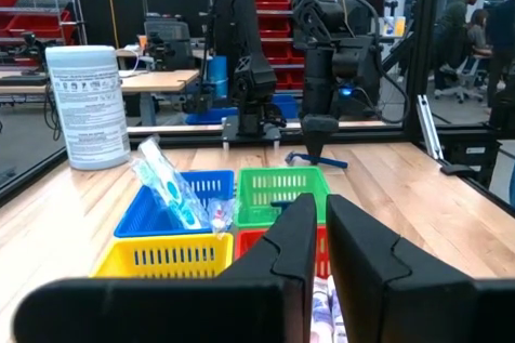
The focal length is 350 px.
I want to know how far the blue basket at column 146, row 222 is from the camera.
Looks like 388 millimetres.
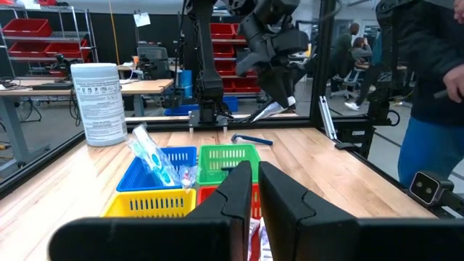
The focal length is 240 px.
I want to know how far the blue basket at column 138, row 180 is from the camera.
Looks like 389 millimetres.
